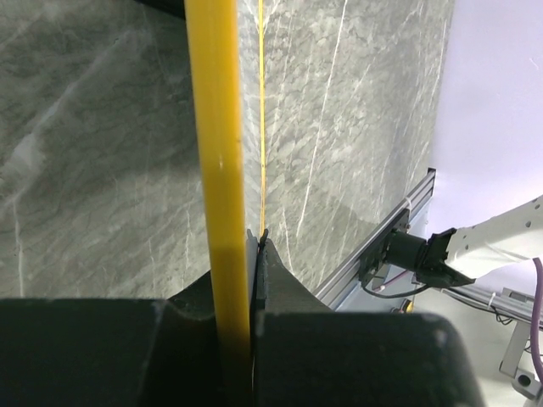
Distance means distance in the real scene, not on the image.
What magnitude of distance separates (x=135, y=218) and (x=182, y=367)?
7.12 inches

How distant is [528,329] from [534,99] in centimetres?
53.1

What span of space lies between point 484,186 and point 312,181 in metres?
0.567

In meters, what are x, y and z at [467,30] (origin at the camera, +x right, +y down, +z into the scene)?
(0.382, -0.338, 0.634)

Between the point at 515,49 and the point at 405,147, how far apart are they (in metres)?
0.279

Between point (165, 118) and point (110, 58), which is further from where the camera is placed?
point (165, 118)

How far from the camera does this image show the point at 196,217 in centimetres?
24.8

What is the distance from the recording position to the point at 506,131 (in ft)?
2.170

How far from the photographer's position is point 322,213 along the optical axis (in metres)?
0.402

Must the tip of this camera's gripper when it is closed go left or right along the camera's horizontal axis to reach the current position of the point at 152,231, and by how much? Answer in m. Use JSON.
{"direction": "left", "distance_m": 0.073}

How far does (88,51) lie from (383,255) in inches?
21.51

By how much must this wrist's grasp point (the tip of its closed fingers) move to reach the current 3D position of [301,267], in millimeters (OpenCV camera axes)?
(43, 56, 245)

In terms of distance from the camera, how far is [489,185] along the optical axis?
72.4cm

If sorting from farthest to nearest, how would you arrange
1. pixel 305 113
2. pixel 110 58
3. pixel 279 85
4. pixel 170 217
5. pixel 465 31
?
pixel 465 31, pixel 305 113, pixel 279 85, pixel 170 217, pixel 110 58

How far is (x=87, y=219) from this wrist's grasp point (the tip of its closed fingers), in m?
0.104

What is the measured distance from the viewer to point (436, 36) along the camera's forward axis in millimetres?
562

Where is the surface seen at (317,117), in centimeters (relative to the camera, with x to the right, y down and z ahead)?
(4.9, -9.0, 34.0)

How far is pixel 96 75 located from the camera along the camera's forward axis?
17.0 centimetres

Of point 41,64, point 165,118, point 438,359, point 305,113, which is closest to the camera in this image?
point 438,359

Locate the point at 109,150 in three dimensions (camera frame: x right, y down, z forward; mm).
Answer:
(-90, -31, 185)

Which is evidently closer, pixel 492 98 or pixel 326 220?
pixel 326 220

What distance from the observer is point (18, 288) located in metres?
0.167

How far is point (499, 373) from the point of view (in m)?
0.866

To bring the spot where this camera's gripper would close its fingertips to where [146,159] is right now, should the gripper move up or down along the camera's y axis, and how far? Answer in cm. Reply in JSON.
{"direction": "up", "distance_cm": 4.6}

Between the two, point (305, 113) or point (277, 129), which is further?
point (305, 113)

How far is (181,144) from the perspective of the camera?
0.221m

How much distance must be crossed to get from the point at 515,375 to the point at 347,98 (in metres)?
0.898
